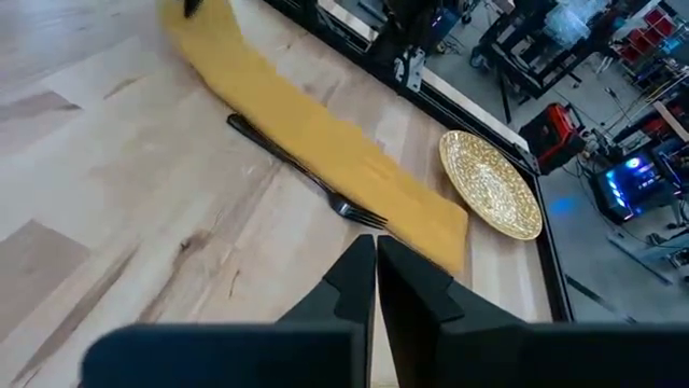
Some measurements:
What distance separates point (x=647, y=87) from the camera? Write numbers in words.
Three hundred fifty-six centimetres
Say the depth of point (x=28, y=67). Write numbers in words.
Thirty centimetres
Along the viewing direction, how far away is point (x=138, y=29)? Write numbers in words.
Thirty-nine centimetres
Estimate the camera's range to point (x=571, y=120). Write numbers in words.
Two hundred fifty-six centimetres
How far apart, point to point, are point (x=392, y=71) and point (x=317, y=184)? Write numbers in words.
Thirty-two centimetres
